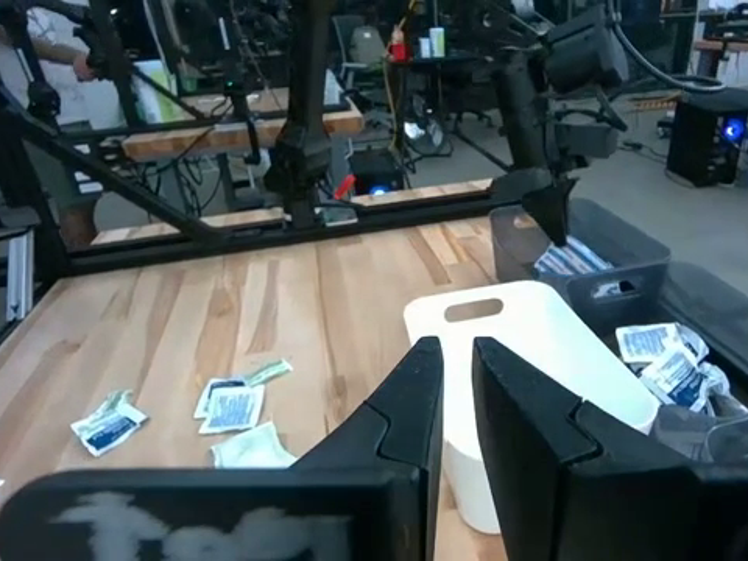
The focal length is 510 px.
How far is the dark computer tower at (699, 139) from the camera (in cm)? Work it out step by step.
Actual size ≈ 41.2 cm
Edges: (672, 135), (739, 147)
Apparent size = √((739 − 672)² + (147 − 135)²) = 68 px
Distance from the camera = focal length × actual size ÷ apparent size = 510 × 41.2 ÷ 68 = 309.0 cm
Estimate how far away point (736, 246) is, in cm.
239.4
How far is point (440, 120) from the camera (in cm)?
417.5
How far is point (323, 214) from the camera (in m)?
0.82
